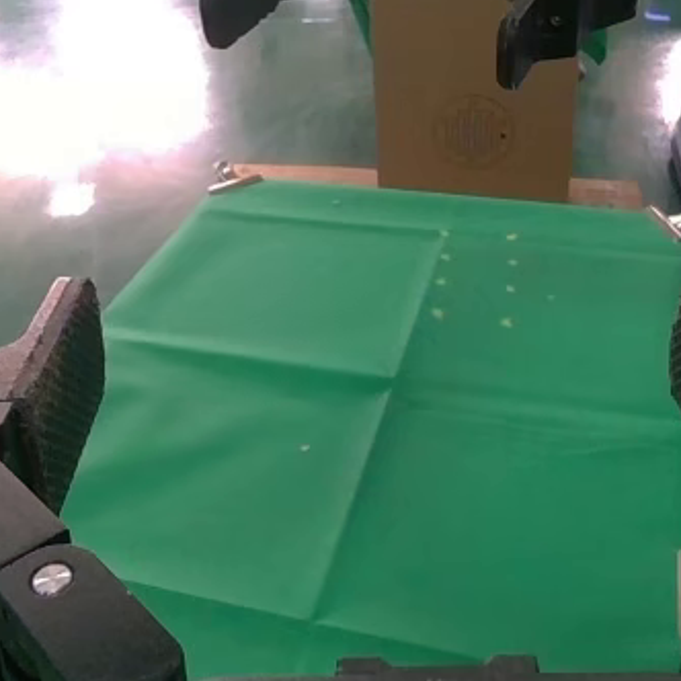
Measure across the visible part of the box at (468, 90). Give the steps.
Actual span ≈ 36.4 cm
Edge pixels: (374, 84), (574, 97)
Span in pixels = sqrt((574 - 374)^2 + (97 - 84)^2) = 200 px
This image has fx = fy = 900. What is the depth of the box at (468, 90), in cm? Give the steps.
Distance = focal length * actual span / span in pixels = 900 * 36.4 / 200 = 163.8 cm
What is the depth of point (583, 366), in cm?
82.8
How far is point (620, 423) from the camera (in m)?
0.76
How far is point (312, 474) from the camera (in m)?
0.73
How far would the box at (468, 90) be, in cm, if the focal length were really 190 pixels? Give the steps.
Distance = focal length * actual span / span in pixels = 190 * 36.4 / 200 = 34.6 cm
